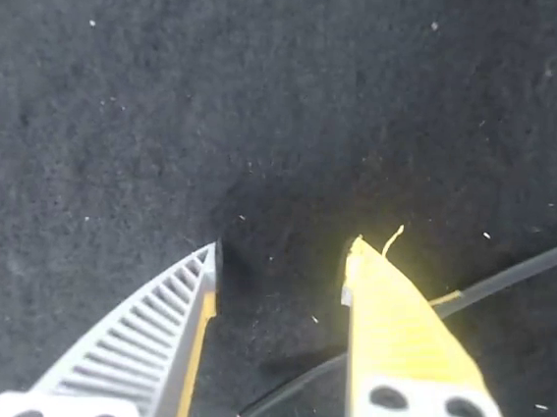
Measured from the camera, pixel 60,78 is 0.112 m away.
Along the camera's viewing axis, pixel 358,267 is 0.112 m out.
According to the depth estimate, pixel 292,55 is 0.113 m from the camera.
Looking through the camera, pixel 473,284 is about 0.128 m away.
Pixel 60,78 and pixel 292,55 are 0.059 m apart.
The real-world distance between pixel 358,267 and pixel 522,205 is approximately 0.050 m.
